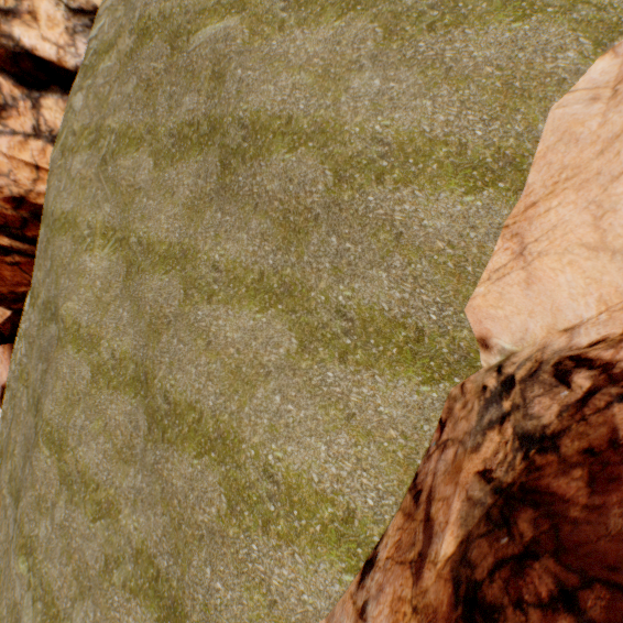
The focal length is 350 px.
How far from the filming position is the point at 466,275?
5538 mm

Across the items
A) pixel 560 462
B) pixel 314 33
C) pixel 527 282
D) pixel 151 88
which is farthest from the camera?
pixel 151 88

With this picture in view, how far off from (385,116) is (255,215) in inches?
124

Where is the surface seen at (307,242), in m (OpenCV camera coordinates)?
(-0.07, -1.31, 6.83)

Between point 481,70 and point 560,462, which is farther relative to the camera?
point 481,70

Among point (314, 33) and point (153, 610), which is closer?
point (153, 610)

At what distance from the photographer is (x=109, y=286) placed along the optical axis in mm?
10525

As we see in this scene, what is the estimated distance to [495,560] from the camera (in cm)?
294

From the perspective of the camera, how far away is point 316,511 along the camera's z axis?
536cm

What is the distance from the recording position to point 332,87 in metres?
7.12

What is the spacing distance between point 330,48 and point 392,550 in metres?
9.07

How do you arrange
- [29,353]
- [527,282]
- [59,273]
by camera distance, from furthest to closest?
[29,353]
[59,273]
[527,282]

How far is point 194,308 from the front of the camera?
783 cm

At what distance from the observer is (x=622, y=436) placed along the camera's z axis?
271 centimetres

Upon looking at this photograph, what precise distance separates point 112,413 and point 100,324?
8.96 ft

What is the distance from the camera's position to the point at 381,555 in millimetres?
4760

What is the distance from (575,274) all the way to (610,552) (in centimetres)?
351

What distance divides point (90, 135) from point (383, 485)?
47.9ft

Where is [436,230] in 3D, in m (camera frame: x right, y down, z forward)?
(2.05, -1.31, 5.76)

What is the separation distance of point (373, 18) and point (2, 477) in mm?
20328

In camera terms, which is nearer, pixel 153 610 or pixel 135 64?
pixel 153 610

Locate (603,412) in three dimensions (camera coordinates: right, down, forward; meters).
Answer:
(2.66, 0.92, 3.11)

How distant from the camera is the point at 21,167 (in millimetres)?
16064
